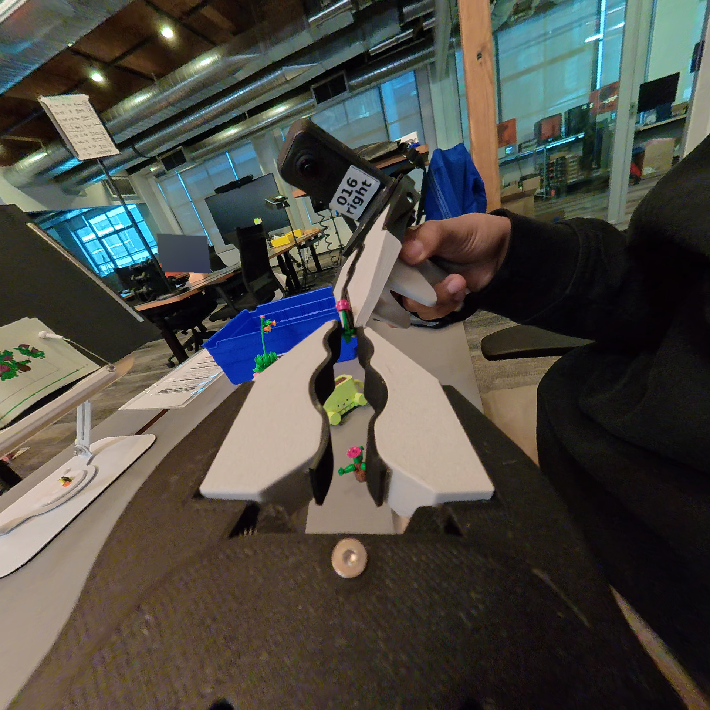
Relative to the camera, is the surface at column 315, row 129 farther off than the surface at column 354, row 45?
Answer:
Nope
Tell me which of the surface at column 278, row 288 and the surface at column 582, row 99 sits nearer to the lens.
Answer:
The surface at column 278, row 288
Along the viewing direction, how far away is the surface at column 522, row 57?
Answer:
434 centimeters
how far away is the surface at column 649, row 178 from the camera in this shot
Answer:
417 centimeters
Give the depth of the surface at column 317, row 344 relative to the camera.
Answer:
11 centimeters
